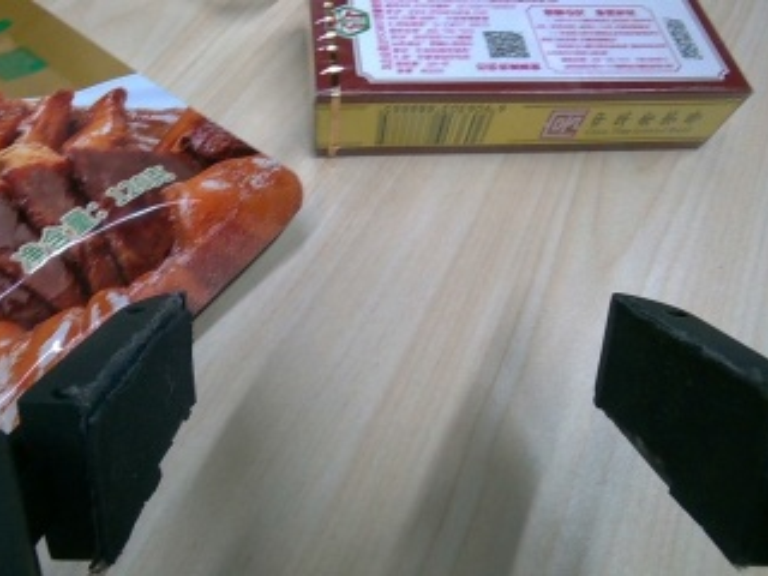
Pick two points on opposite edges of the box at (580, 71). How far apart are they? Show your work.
Actual size ≈ 11.6 cm
Edge pixels: (314, 78), (736, 68)
Size in the image = sqrt((736 - 314)^2 + (78 - 68)^2) = 422 px
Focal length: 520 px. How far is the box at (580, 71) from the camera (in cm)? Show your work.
Depth = focal length * actual size / size in the image = 520 * 11.6 / 422 = 14.3 cm
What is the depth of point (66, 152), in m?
0.14
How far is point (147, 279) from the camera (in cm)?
12.4
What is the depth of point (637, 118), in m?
0.15
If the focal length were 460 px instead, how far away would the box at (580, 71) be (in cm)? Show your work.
Depth = focal length * actual size / size in the image = 460 * 11.6 / 422 = 12.6 cm
